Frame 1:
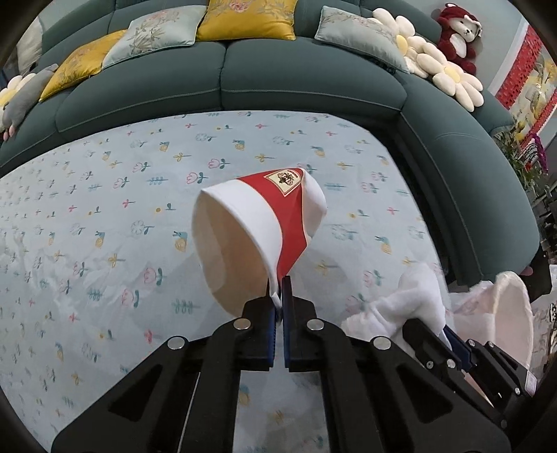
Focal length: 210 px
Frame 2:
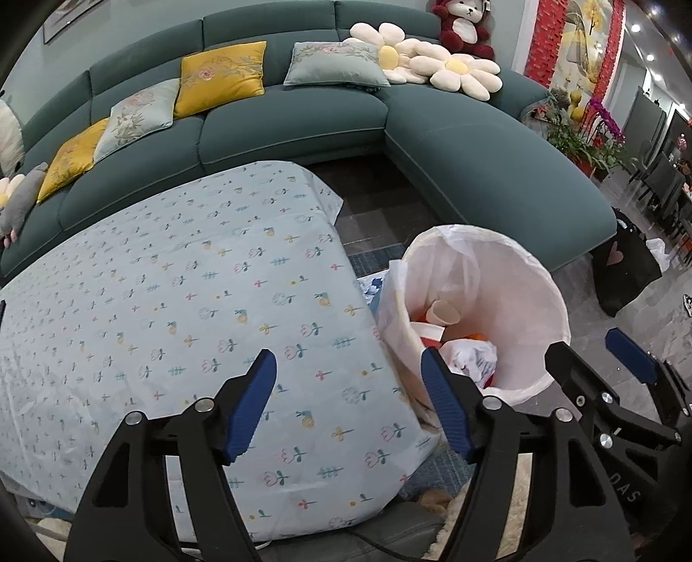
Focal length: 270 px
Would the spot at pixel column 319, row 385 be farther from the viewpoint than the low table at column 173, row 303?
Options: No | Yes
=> No
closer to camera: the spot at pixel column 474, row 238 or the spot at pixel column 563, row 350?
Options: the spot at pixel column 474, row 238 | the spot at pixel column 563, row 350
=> the spot at pixel column 563, row 350
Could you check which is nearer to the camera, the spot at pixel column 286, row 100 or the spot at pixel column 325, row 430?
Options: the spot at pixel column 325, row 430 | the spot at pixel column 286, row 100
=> the spot at pixel column 325, row 430
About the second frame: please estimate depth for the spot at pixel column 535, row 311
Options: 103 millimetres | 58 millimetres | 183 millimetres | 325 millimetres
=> 325 millimetres
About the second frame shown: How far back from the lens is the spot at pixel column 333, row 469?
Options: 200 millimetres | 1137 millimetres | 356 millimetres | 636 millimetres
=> 200 millimetres
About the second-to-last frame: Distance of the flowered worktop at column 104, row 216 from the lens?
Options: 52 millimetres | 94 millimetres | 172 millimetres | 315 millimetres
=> 172 millimetres
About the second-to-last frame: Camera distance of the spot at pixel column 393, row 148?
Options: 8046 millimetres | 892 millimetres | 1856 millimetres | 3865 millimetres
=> 892 millimetres
